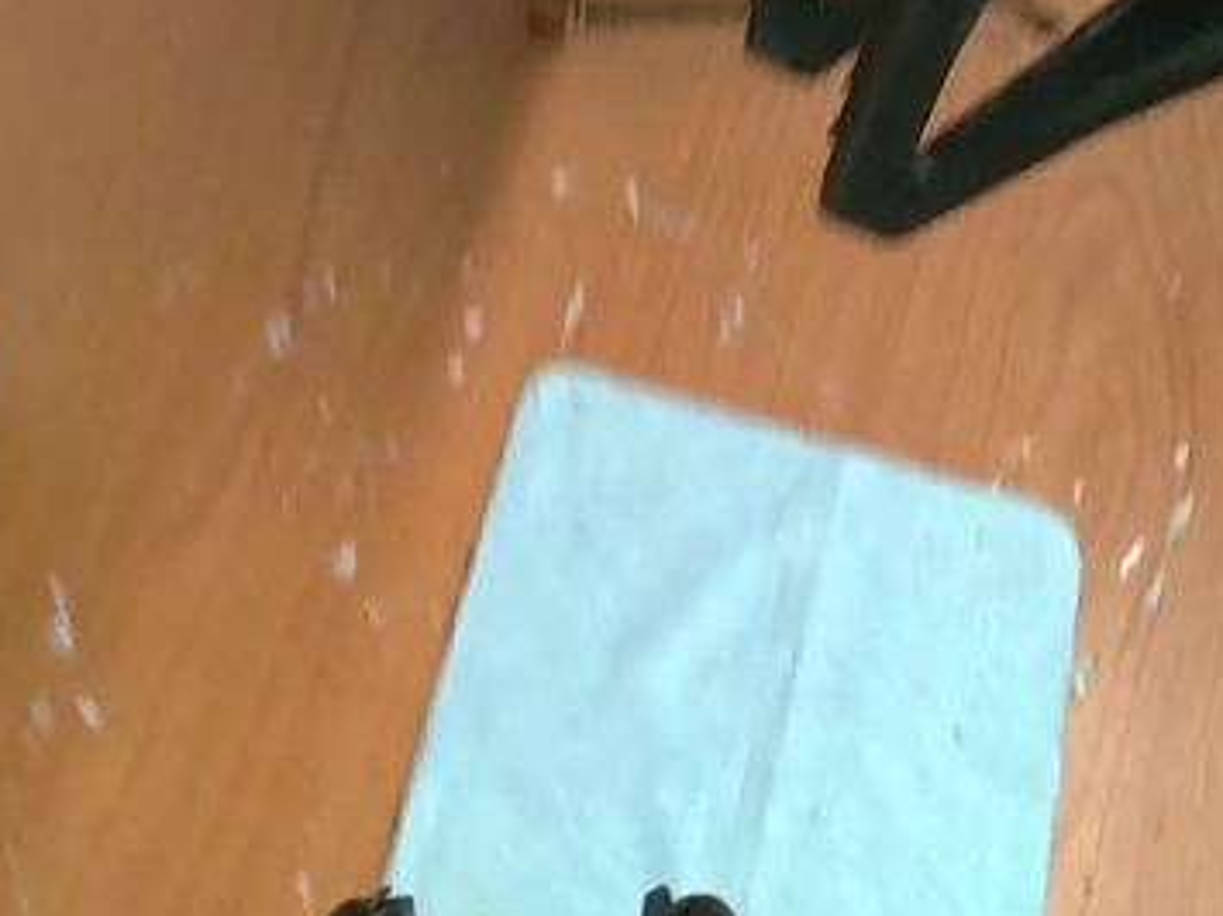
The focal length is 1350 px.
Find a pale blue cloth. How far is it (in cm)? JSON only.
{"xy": [756, 673], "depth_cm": 29.0}
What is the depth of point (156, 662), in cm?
27.4
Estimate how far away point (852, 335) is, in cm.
32.5
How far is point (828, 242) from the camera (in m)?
0.333
